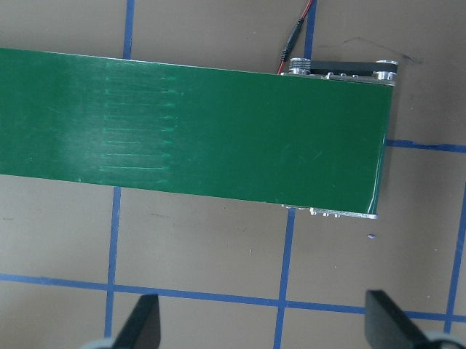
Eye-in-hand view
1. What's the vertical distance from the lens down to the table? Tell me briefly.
The lens's height over the table is 46.2 centimetres.
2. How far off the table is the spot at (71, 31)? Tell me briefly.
The spot at (71, 31) is 0.0 centimetres above the table.
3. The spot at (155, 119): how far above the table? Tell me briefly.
The spot at (155, 119) is 6.8 centimetres above the table.
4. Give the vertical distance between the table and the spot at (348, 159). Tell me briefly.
Relative to the table, the height of the spot at (348, 159) is 6.8 centimetres.
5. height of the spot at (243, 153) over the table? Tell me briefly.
The spot at (243, 153) is 6.9 centimetres above the table.
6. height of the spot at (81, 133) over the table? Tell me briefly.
Measured up from the table, the spot at (81, 133) is at 6.9 centimetres.
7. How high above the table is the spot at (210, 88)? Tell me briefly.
The spot at (210, 88) is 6.8 centimetres above the table.
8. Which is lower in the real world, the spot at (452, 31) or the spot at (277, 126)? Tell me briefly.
Of the spot at (452, 31) and the spot at (277, 126), the spot at (452, 31) is lower.
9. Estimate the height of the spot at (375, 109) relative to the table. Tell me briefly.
The spot at (375, 109) is 6.8 centimetres above the table.
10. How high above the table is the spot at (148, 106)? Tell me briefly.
The spot at (148, 106) is 6.8 centimetres above the table.
